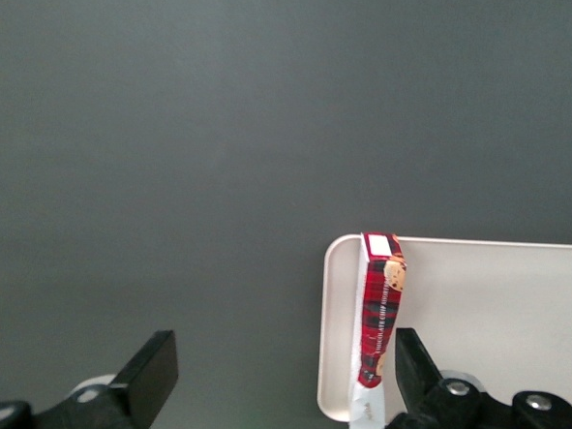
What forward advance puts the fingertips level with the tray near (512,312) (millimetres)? 294 mm
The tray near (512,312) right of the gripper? yes
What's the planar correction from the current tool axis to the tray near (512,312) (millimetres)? right: 272 mm, then down: 128 mm
